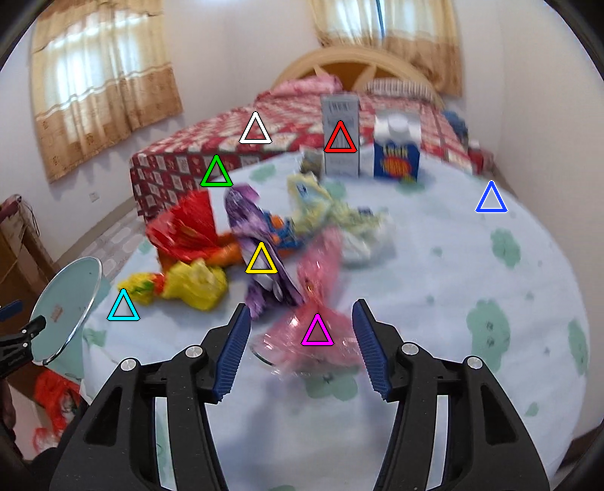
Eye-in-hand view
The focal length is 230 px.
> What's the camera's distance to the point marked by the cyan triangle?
7.3 inches
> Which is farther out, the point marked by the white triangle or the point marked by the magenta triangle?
the point marked by the white triangle
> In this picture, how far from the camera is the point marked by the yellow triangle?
6.5 inches
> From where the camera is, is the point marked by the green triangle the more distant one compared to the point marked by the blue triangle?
yes
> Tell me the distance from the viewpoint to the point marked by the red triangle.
12.5 inches
